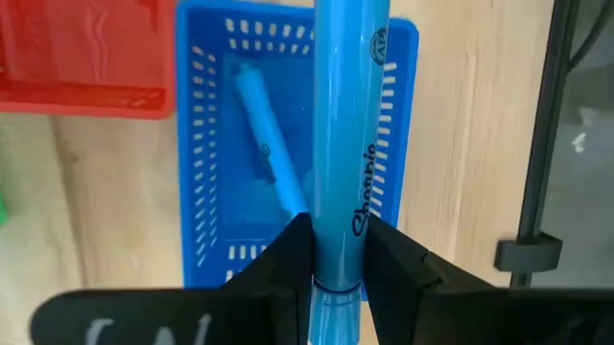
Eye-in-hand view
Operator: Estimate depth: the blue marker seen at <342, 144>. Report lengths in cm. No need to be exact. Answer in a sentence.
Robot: The z-distance from the camera to the blue marker seen at <342, 144> is 8 cm.
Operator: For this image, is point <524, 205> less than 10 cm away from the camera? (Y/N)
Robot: N
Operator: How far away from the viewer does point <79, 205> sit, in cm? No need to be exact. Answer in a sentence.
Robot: Measured from the camera, point <79, 205> is 19 cm away.
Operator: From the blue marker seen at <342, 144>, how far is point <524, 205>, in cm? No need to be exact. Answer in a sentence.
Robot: The distance of the blue marker seen at <342, 144> from point <524, 205> is about 25 cm.
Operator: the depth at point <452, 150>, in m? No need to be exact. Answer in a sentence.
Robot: The camera sees point <452, 150> at a depth of 0.23 m.
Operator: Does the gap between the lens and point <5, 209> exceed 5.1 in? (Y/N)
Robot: Y
